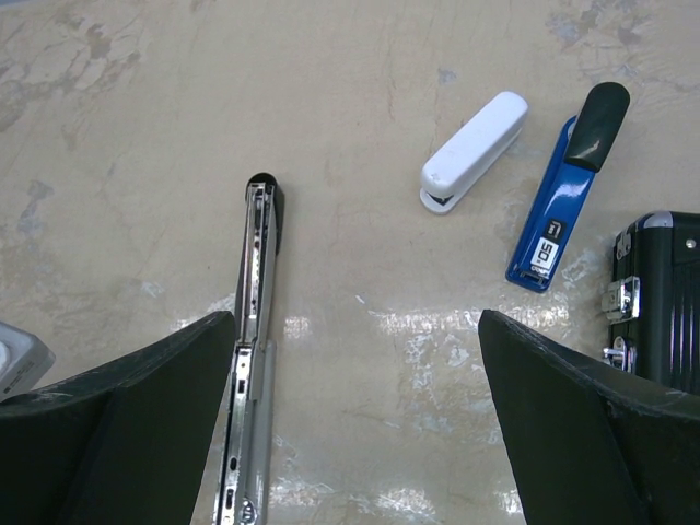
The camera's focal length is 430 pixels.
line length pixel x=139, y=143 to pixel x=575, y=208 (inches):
15.7
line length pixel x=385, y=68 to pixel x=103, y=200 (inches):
11.8
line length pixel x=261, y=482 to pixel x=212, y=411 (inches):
9.5
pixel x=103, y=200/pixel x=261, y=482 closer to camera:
pixel x=261, y=482
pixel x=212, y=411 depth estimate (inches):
5.1
